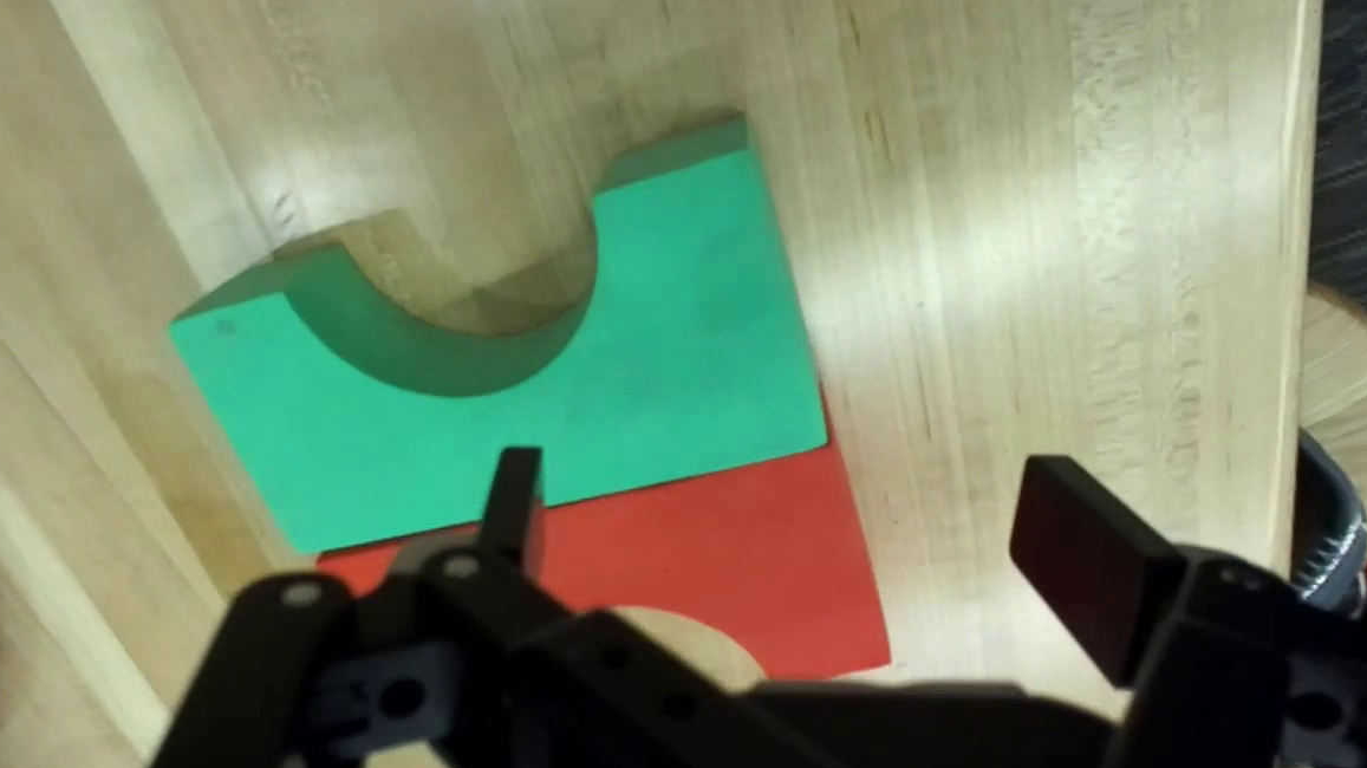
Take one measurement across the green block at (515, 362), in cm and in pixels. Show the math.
Actual size ≈ 15.1 cm
Endpoints: (235, 447), (790, 279)
Size in the image = √((790 − 235)² + (447 − 279)²) = 580 px
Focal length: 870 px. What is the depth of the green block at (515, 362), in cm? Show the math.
Depth = focal length × actual size ÷ size in the image = 870 × 15.1 ÷ 580 = 22.6 cm
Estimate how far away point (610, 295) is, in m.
0.201
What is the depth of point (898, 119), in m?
0.208
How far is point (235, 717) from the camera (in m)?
0.085
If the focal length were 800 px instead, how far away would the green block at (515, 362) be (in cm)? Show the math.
Depth = focal length × actual size ÷ size in the image = 800 × 15.1 ÷ 580 = 20.8 cm
